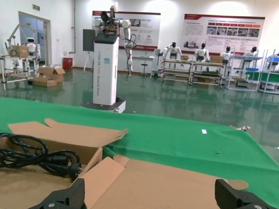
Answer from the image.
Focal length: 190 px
1. Find the distance between the fuller carton near (172, 191) and the spot at pixel (100, 178).
1) 0.5 feet
2) 0.7 feet
1)
2. What's the front-to-back distance from the fuller carton near (172, 191) to the spot at pixel (22, 41), relative to the camera?
1) 28.1 feet
2) 9.5 feet
3) 5.6 feet
4) 16.4 feet
4)
3. i need the depth for the spot at pixel (2, 139)
1) 2.7 feet
2) 1.5 feet
2)
4. how far away is the spot at pixel (64, 10) from the camera in this shot
1) 11.2 feet
2) 74.6 feet
3) 21.1 feet
4) 39.7 feet
3)
5. please estimate depth for the spot at pixel (272, 72)
1) 16.9 feet
2) 4.4 feet
3) 8.6 feet
1)
